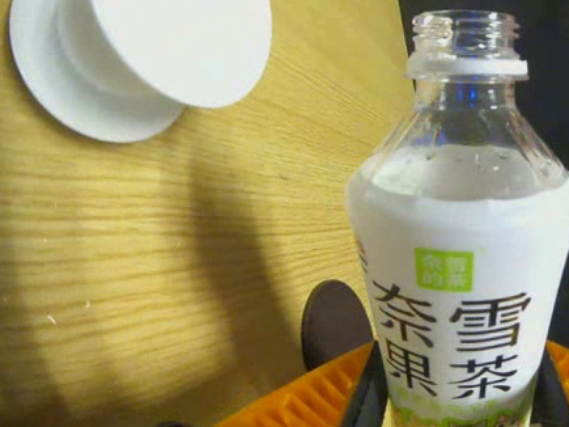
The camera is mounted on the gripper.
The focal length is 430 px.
Input: Tell me the distance between the camera and the printed label near column 453, row 324. (in centimetres)
Output: The depth is 8.1 cm.
Input: Determine whether the point at column 568, row 317 or the point at column 496, row 139 is closer to the camera.
Output: The closer one is the point at column 496, row 139.
Input: For the log: distance between the printed label near column 453, row 324 and the bottle near column 463, row 258 (centimetres)?
Output: roughly 1.9 cm
Input: I want to know how far the point at column 440, row 287 is from the camera. (in centimetres)
Output: Depth: 7.8 cm.
